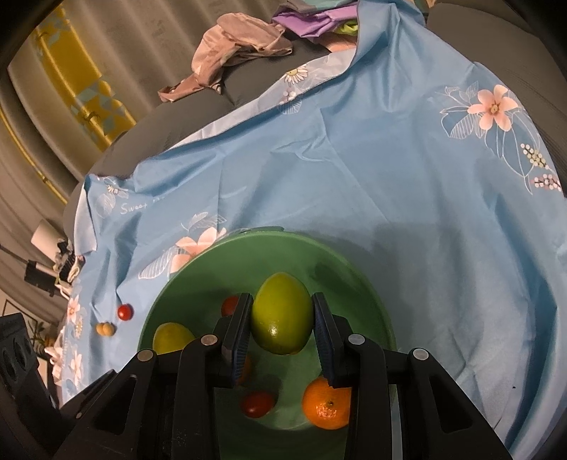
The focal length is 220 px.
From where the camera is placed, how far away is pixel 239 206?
1.075 ft

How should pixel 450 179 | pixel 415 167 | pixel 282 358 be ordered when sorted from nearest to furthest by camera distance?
pixel 282 358, pixel 450 179, pixel 415 167

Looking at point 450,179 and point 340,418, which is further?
point 450,179

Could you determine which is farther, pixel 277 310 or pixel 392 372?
pixel 277 310

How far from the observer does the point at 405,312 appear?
16.6cm

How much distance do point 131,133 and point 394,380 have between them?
726 mm

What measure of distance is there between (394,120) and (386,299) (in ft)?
1.146

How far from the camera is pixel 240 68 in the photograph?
0.397 metres

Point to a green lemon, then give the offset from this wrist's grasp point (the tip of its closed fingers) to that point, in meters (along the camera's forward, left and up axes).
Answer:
(281, 318), offset (-0.035, 0.002, 0.002)

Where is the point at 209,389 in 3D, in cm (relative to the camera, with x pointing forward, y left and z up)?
(5.5, 2.3, -4.6)

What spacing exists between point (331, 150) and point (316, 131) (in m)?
0.048

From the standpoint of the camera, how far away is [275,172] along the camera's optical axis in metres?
0.324

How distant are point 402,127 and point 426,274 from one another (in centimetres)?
29.0

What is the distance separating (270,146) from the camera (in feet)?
1.319

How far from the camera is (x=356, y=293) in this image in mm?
135

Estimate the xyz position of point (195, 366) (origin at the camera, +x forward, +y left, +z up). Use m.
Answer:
(0.061, 0.030, -0.042)

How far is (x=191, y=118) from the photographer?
43.5cm

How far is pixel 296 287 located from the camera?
0.107m
